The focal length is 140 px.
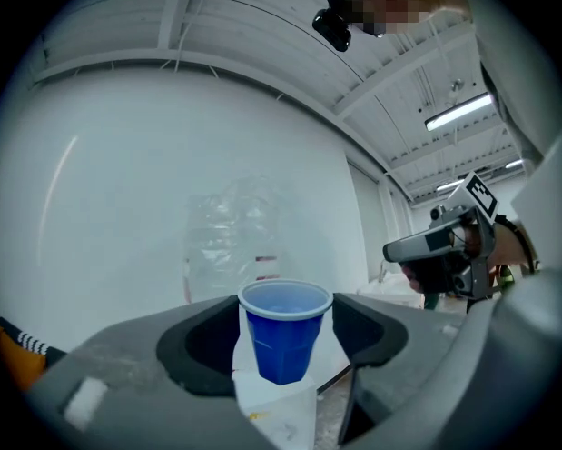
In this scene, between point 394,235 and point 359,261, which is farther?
point 394,235

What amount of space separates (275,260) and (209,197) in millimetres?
213

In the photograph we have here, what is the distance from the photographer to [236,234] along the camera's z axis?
26.8 centimetres

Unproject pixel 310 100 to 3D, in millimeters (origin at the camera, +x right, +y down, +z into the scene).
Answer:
(297, -1243, 1076)

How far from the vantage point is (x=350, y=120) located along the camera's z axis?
4.674ft

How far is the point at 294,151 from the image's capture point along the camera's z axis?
3.384 feet

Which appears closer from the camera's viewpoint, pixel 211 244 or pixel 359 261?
pixel 211 244

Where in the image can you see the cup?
[286, 340]

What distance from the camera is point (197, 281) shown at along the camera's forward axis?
23.7 cm

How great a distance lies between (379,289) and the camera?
3.238ft

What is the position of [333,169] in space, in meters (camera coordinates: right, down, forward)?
(0.524, -0.554, 1.263)

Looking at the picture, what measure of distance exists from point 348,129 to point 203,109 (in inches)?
62.24

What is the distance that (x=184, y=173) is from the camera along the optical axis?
57.8 centimetres

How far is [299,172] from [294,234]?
19.13 inches

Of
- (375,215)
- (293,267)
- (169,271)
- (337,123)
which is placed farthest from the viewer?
(375,215)

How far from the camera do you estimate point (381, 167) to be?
207.7 centimetres

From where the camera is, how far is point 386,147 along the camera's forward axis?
5.969 feet

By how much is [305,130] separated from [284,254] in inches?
47.97
